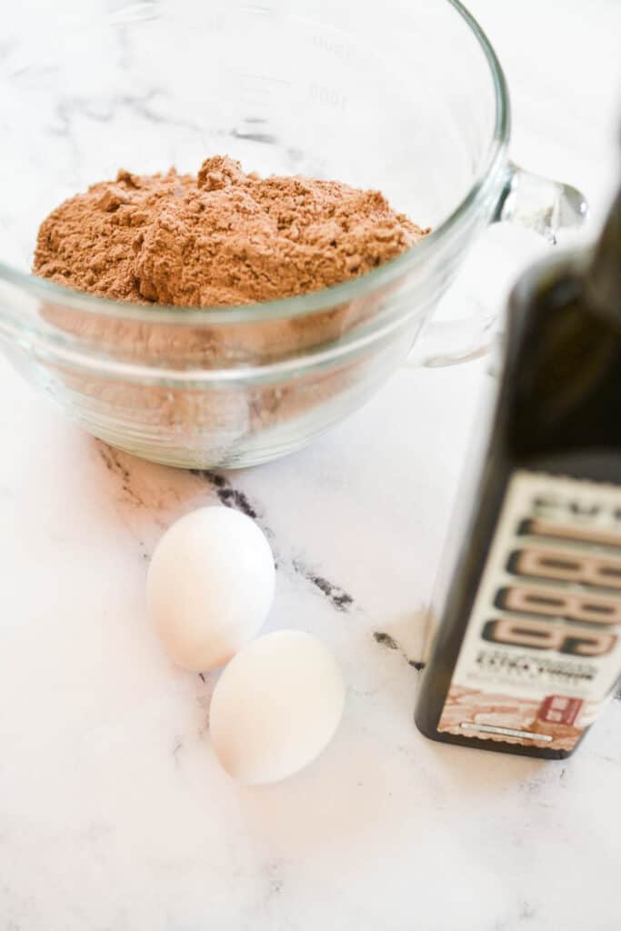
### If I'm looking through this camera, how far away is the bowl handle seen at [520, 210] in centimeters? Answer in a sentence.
I'd say 47.4 centimetres.

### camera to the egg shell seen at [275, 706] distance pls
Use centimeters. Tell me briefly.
About 43.4 centimetres.

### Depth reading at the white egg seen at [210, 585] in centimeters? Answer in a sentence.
It's roughly 45.3 centimetres from the lens.

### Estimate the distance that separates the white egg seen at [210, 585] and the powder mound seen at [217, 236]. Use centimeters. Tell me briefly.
12.8 centimetres

